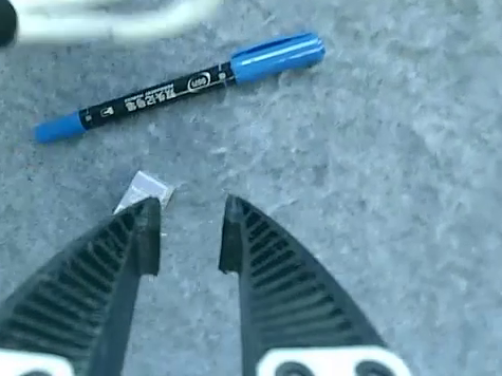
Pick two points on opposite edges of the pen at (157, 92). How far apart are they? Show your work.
Real span: about 14.2 cm
Edges: (35, 129), (322, 43)
Span in pixels = sqrt((322 - 35)^2 + (129 - 43)^2) = 300 px
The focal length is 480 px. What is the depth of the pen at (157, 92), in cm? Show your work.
Distance from the camera = focal length * real span / span in pixels = 480 * 14.2 / 300 = 22.7 cm
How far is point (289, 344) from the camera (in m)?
0.08
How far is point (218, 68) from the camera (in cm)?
21.6
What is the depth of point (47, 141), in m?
0.23
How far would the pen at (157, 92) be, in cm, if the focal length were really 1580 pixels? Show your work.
Distance from the camera = focal length * real span / span in pixels = 1580 * 14.2 / 300 = 74.8 cm
